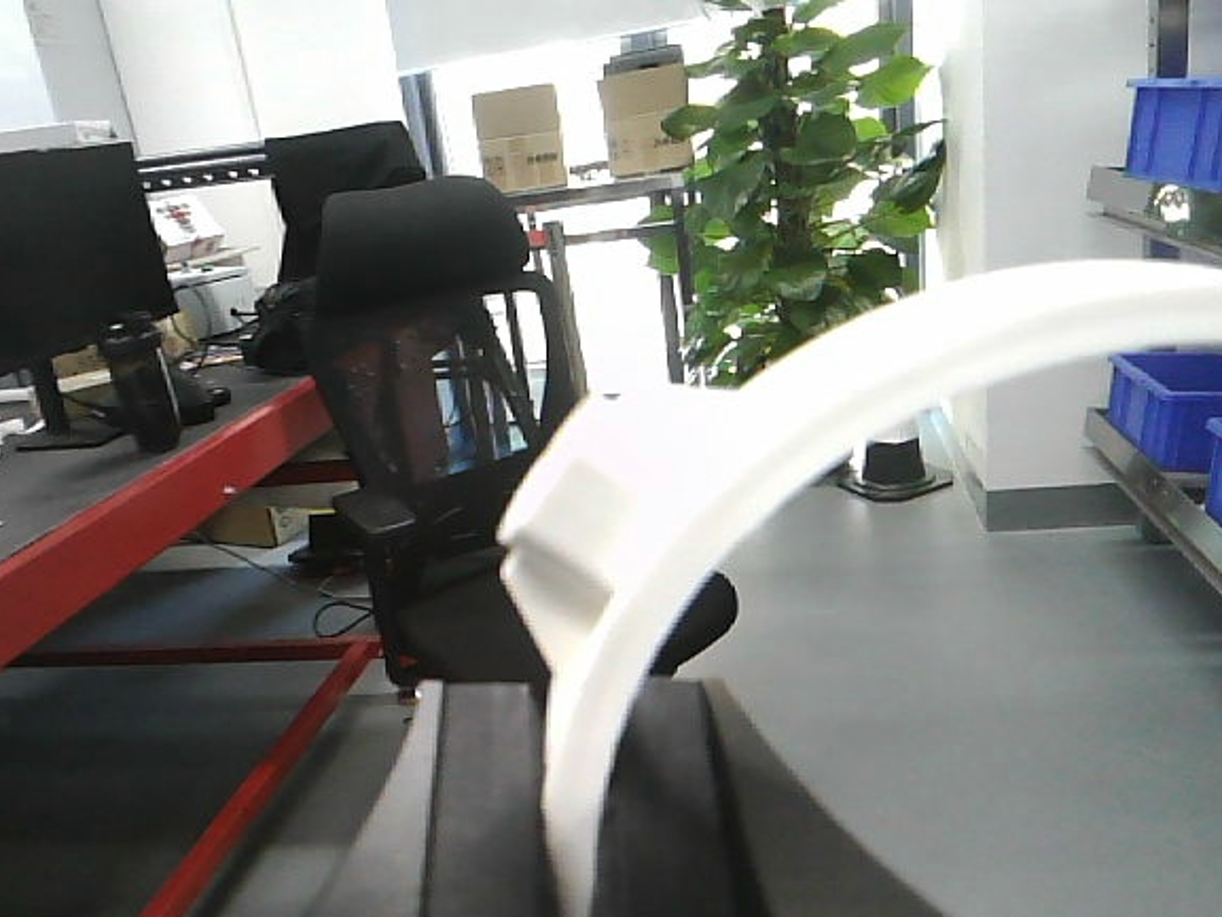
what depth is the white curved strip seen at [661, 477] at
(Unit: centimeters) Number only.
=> 8.9
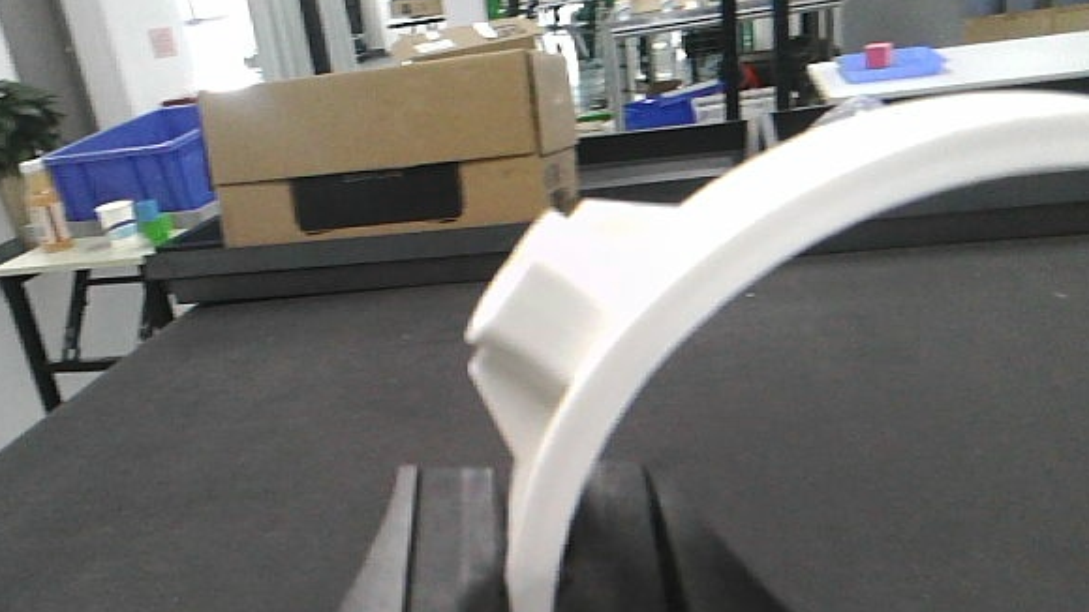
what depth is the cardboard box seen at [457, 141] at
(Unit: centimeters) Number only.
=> 116.5
